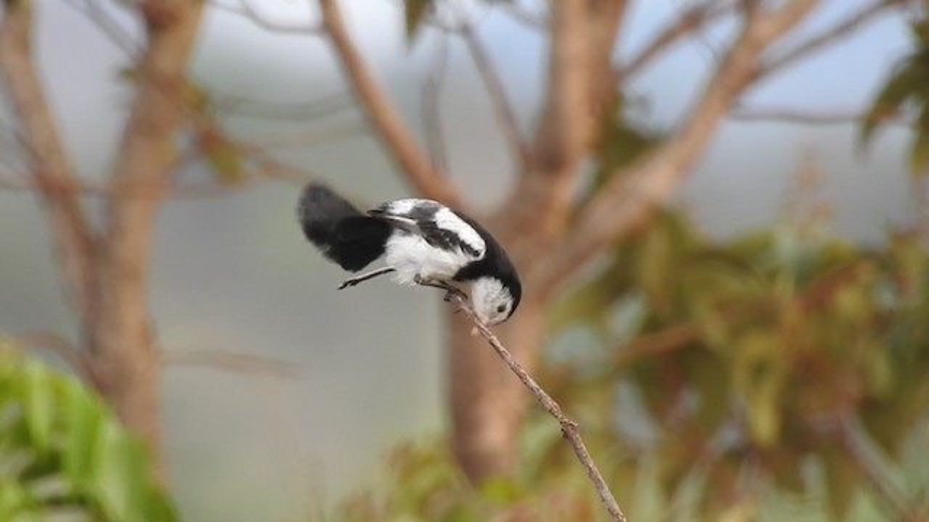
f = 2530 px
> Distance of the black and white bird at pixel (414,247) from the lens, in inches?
46.1
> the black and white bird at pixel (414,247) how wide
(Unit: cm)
4.0
